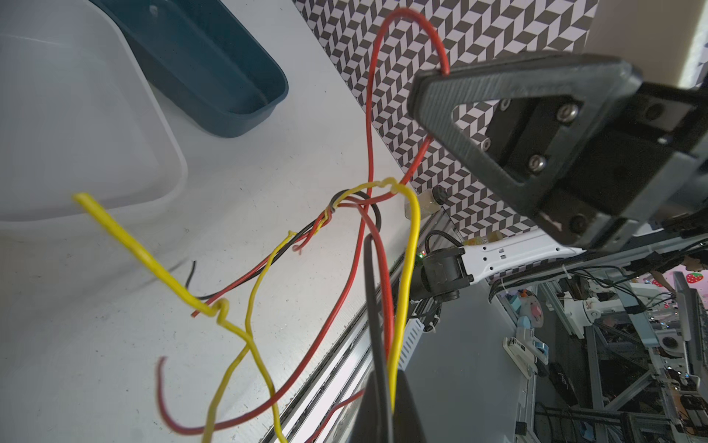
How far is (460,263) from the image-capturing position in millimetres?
465

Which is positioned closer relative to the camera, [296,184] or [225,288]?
[225,288]

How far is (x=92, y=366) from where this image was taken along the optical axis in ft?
0.797

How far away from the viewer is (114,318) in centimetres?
26.4

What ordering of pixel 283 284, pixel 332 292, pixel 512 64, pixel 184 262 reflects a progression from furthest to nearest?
pixel 332 292, pixel 283 284, pixel 184 262, pixel 512 64

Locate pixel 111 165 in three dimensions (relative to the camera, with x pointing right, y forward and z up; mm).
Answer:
(-333, 308, 86)

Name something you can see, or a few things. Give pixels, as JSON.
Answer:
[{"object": "cables", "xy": [413, 245]}, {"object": "twisted knot", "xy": [330, 212]}]

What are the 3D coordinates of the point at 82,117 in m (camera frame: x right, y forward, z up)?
(-0.365, 0.307, 0.142)

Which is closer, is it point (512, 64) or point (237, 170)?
point (512, 64)

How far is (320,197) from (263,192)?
0.368 feet

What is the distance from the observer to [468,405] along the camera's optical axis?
21.47 inches

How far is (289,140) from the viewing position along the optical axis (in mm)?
510

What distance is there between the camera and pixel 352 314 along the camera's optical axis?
45.6 cm

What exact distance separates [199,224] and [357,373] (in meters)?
0.320

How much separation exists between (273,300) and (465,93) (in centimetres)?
37.0

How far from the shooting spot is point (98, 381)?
241 millimetres

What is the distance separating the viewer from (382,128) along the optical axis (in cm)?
72.6

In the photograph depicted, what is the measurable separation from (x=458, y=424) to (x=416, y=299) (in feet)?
0.827
